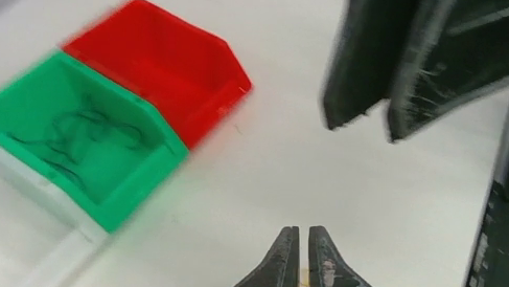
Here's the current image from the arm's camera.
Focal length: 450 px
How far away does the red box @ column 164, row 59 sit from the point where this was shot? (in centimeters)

59.1 cm

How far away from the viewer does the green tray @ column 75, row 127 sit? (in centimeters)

52.9 cm

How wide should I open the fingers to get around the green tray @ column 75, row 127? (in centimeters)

12.0 cm

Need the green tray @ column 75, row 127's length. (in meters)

0.183 m

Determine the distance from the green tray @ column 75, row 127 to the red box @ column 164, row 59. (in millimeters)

142 mm

